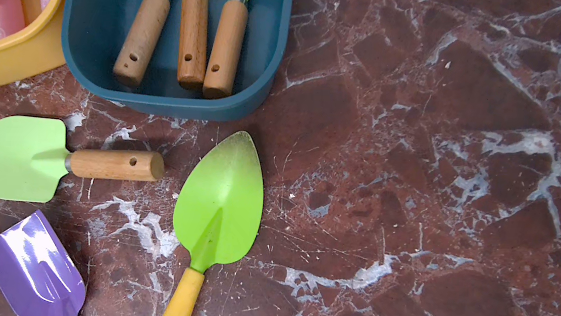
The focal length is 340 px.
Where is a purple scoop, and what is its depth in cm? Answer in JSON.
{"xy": [32, 267], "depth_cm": 29.2}
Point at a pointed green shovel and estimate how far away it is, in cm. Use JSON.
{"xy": [220, 197], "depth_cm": 28.8}
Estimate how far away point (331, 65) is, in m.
0.29
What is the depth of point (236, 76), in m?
0.30
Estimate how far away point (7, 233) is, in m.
0.29
